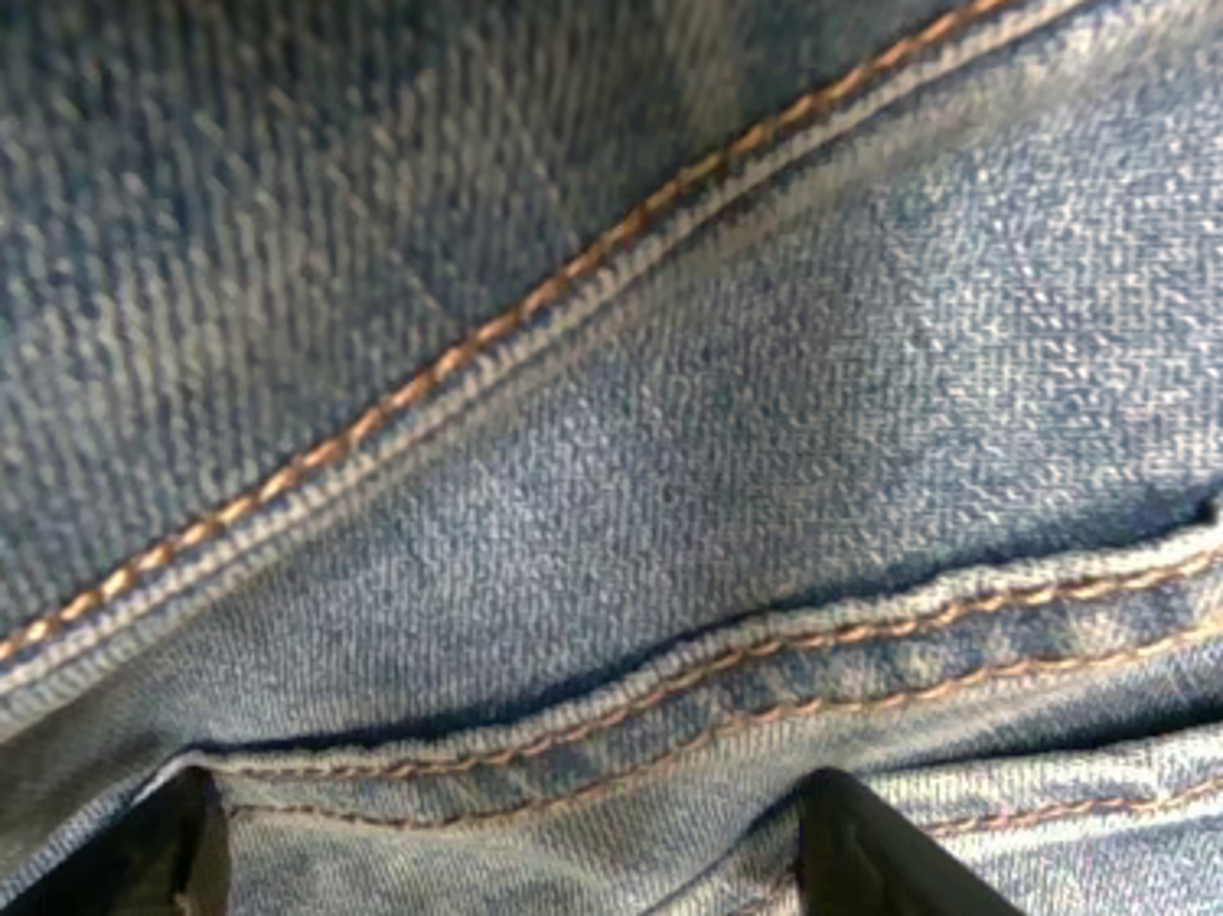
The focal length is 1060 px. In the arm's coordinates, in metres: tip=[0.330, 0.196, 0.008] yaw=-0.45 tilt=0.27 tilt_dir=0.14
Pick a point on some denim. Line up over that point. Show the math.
Denim: pixel (138, 402)
Where the gripper would land: (510, 824)
Offset right in the image ≈ -0.027 m
Offset up in the image ≈ 0.044 m
Image right, in the arm's axes = (cos(yaw), sin(yaw)) = (cos(-0.45), sin(-0.45)) = (0.900, -0.435)
Image up, in the arm's axes = (-sin(yaw), cos(yaw)) = (0.435, 0.900)
Move = offset right * image right + offset up * image up = -0.027 * (0.900, -0.435) + 0.044 * (0.435, 0.900) = (-0.005, 0.051) m
Goal = tip + move = (0.330, 0.196) + (-0.005, 0.051) = (0.325, 0.247) m
Length of the move = sqrt((-0.005)^2 + 0.051^2) = 0.051 m
Lined up to begin with (within 0.02 m)? 0.051 >= 0.02, so no
